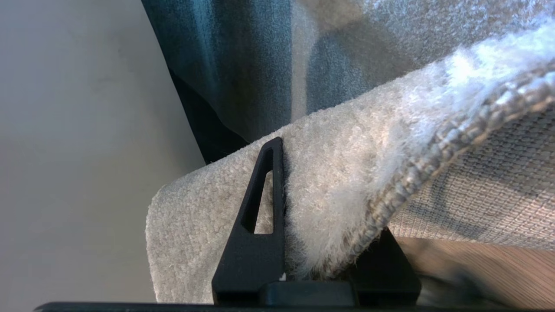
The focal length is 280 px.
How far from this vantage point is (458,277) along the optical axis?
29.4 cm

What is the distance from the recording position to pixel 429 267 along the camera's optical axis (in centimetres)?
32.2

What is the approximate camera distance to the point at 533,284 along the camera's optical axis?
22.7 cm

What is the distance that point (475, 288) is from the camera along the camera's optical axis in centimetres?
28.6

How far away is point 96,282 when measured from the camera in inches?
10.53

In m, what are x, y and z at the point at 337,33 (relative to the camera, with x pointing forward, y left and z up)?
(0.251, -0.056, 0.110)

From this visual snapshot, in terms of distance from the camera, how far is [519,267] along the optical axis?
229 millimetres

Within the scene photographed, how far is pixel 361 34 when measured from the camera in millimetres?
230

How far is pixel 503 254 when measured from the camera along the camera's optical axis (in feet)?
0.768

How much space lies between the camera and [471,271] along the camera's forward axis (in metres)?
0.275
